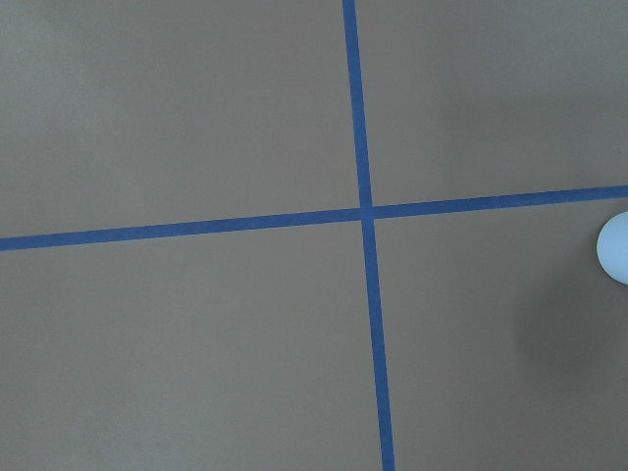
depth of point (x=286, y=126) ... 14.4 inches.
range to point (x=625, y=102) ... 14.4 inches.
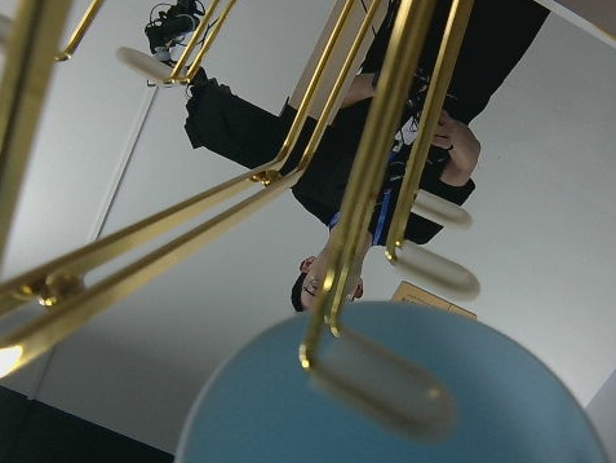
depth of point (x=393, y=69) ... 5.3 inches.
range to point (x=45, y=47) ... 2.8 inches.
